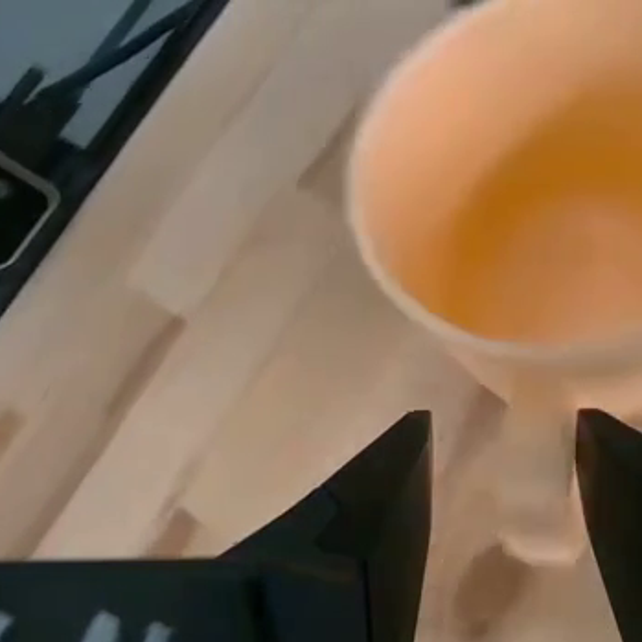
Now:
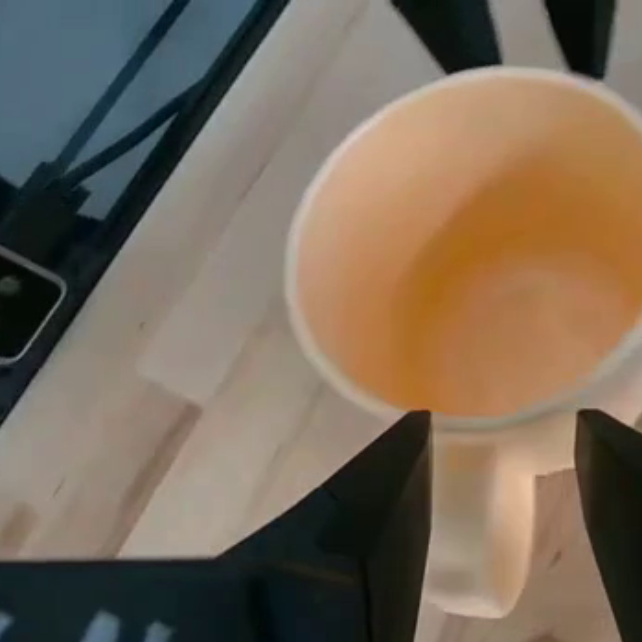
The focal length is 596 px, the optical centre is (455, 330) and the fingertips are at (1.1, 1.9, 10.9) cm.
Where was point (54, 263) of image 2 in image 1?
[45, 171]
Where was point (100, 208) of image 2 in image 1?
[92, 120]
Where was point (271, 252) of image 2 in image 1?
[263, 169]
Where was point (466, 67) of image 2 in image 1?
out of view
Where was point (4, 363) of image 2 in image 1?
out of view
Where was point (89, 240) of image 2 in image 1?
[82, 149]
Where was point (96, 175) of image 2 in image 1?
[89, 85]
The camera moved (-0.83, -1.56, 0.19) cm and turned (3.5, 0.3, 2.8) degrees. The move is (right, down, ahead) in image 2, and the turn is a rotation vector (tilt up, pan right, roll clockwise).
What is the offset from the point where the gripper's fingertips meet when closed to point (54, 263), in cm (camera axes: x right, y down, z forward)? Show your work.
Same point in image 1: (45, 171)
Lens distortion: small
With the camera's turn undone = (45, 171) rotated by (-3.5, -0.3, -2.8) degrees = (40, 229)
Parallax in y = 229 − 263 = -34 px
Pixels from centre = 229 − 330 = -101 px
Depth = (focal length × move down − pixels from centre × move ahead) / parallax = (596 × (-1.56) − (-101) × 0.19) / (-34) = (-929.76 − (-19.19)) / (-34) = -910.57 / (-34) = 26.8 cm
Right of the camera ≈ -18.3 cm
Down from the camera ≈ -3.0 cm
Offset = (right, down, depth) − fingertips = (-18.3, -3.0, 26.8) − (1.1, 1.9, 10.9) = (-19.4, -4.9, 15.9) cm
Between the fingers? no
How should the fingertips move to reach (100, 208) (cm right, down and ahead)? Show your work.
Same point in image 1: (92, 120)
Lens distortion: small
With the camera's turn undone = (92, 120) rotated by (-3.5, -0.3, -2.8) degrees = (86, 177)
Parallax in y = 177 − 208 = -31 px
Pixels from centre = 177 − 330 = -153 px
Depth = (focal length × move down − pixels from centre × move ahead) / parallax = (596 × (-1.56) − (-153) × 0.19) / (-31) = (-929.76 − (-29.07)) / (-31) = -900.69 / (-31) = 29.1 cm
Right of the camera ≈ -17.6 cm
Down from the camera ≈ -6.0 cm
Offset = (right, down, depth) − fingertips = (-17.6, -6.0, 29.1) − (1.1, 1.9, 10.9) = (-18.7, -7.9, 18.2) cm
Between the fingers? no
